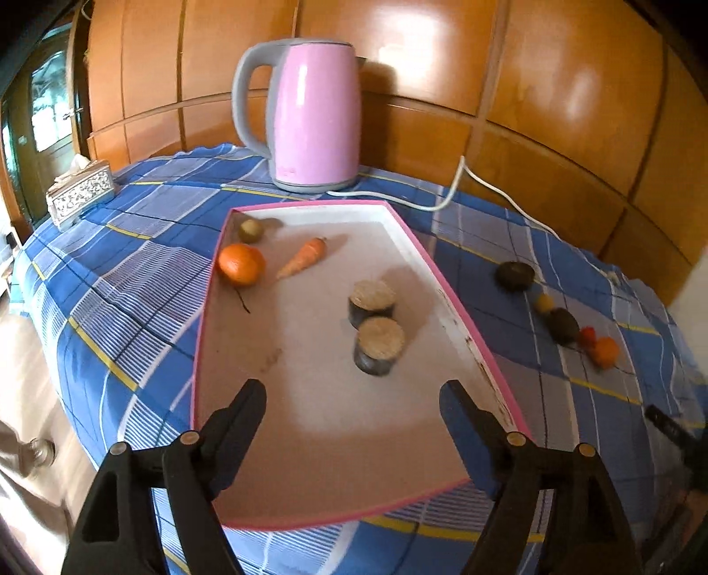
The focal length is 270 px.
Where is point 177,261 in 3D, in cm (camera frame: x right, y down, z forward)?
(-18.8, -5.0, 24.7)

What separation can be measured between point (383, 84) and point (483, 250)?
361 mm

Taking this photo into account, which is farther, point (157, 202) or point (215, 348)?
point (157, 202)

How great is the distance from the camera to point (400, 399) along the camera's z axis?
6.67 inches

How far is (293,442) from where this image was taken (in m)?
0.143

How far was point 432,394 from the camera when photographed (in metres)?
0.173

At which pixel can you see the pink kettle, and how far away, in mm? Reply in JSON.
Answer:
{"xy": [310, 115], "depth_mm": 293}

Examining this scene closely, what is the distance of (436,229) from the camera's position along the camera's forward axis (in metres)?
0.336

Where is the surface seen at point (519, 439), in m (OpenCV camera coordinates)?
(0.053, 0.042, 0.066)

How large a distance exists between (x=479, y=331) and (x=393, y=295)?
0.096 m

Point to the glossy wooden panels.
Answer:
(443, 67)

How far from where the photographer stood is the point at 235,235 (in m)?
0.263

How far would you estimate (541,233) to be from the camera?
1.244 feet

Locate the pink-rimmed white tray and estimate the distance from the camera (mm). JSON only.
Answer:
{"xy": [460, 310], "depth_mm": 196}

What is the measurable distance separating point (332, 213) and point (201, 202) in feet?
0.721

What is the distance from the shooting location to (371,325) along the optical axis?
17.8 centimetres

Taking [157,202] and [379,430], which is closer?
[379,430]

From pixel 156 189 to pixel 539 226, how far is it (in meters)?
0.737

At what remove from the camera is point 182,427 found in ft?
0.445

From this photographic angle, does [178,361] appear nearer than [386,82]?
Yes
